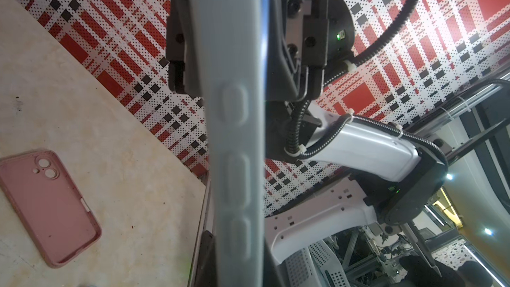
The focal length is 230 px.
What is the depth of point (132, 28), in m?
0.575
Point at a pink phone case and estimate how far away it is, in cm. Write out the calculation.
Position in the image: (57, 218)
Edges: (19, 154), (78, 253)
Size in pixels = √((78 - 19)² + (253 - 154)²) = 115 px
Real size ≈ 15.1 cm
Distance from the camera = focal length × real size / size in pixels = 230 × 15.1 / 115 = 30.2 cm
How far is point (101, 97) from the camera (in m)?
0.530
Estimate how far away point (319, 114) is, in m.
0.281
